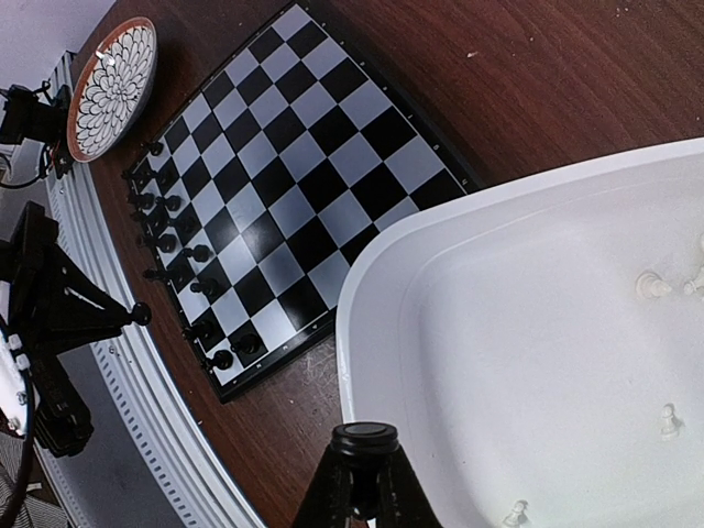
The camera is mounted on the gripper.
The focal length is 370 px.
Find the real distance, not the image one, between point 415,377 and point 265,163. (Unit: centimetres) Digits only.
20
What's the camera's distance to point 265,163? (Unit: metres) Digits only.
0.29
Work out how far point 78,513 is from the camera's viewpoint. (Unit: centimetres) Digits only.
45
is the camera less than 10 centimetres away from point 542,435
nope
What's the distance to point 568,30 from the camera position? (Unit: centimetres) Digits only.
23
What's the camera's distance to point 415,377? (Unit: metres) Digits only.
0.25
